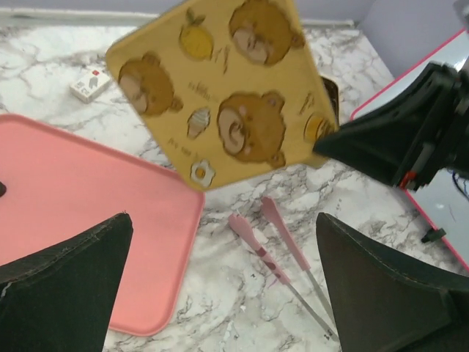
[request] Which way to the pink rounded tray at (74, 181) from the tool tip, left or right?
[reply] Left
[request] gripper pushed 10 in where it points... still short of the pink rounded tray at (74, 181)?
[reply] No
